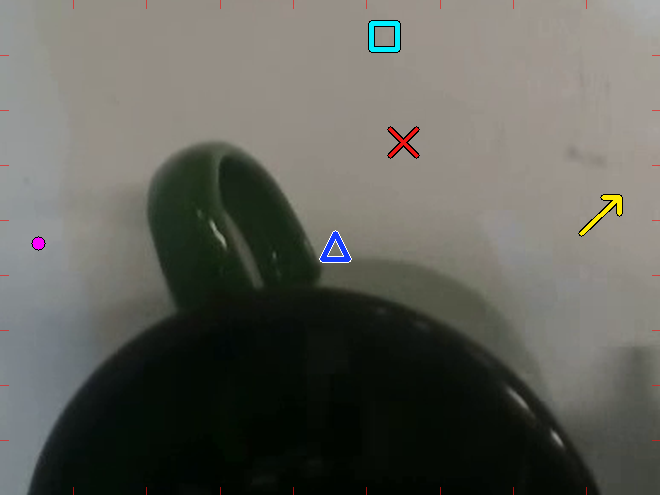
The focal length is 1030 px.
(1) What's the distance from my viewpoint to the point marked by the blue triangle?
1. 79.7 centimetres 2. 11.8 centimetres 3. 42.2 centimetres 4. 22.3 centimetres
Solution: 4
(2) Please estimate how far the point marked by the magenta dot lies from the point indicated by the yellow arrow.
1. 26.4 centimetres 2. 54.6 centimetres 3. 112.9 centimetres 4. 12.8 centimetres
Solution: 4
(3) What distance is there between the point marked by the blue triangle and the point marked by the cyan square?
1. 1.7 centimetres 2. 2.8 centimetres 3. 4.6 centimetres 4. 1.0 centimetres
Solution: 3
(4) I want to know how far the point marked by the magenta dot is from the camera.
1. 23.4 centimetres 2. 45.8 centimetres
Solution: 1
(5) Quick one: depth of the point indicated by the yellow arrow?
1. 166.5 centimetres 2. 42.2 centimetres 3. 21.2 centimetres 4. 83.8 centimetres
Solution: 3
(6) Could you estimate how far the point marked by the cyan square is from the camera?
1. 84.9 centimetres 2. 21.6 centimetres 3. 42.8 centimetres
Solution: 2
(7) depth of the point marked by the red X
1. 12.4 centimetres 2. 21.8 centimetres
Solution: 2
